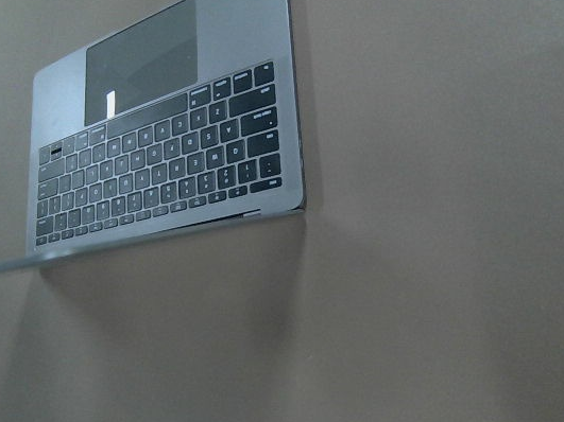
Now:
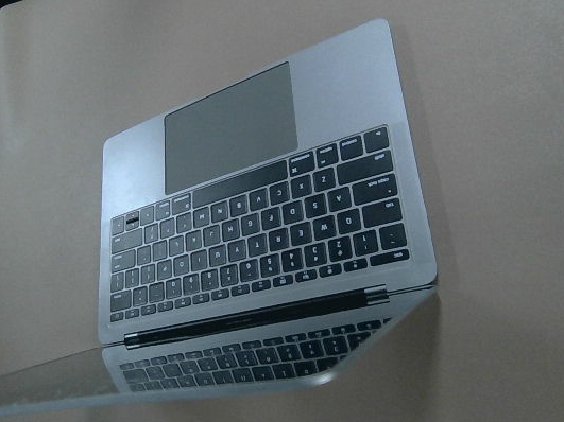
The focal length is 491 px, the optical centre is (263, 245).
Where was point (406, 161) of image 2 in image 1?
[286, 95]
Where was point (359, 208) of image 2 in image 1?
[245, 139]
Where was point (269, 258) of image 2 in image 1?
[168, 185]
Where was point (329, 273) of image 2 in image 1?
[216, 199]
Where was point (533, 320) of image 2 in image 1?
[377, 241]
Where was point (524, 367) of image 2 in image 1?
[366, 282]
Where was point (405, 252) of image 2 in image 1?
[278, 180]
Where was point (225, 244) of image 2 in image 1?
[132, 173]
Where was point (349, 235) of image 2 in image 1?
[235, 165]
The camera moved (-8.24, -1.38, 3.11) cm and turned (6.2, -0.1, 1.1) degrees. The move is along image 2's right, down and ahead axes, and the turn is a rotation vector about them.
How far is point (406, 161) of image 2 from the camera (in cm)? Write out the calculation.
Match in image 1: (286, 95)
Lens distortion: small
Corrected for the turn = (286, 95) rotated by (-6.2, 0.1, -1.1) degrees = (284, 151)
Shift in x = 284 - 406 = -122 px
Pixels from centre = 284 - 263 = 21 px
Depth = (focal length × move right - pixels from centre × move ahead) / shift = (491 × (-8.24) - 21 × 3.11) / (-122) = (-4045.84 - 65.31) / (-122) = -4111.15 / (-122) = 33.7 cm
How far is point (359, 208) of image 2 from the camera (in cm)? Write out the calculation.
Match in image 1: (245, 139)
Lens distortion: small
Corrected for the turn = (245, 139) rotated by (-6.2, 0.1, -1.1) degrees = (245, 194)
Shift in x = 245 - 359 = -114 px
Pixels from centre = 245 - 263 = -18 px
Depth = (focal length × move right - pixels from centre × move ahead) / shift = (491 × (-8.24) - (-18) × 3.11) / (-114) = (-4045.84 - (-55.98)) / (-114) = -3989.86 / (-114) = 35.0 cm
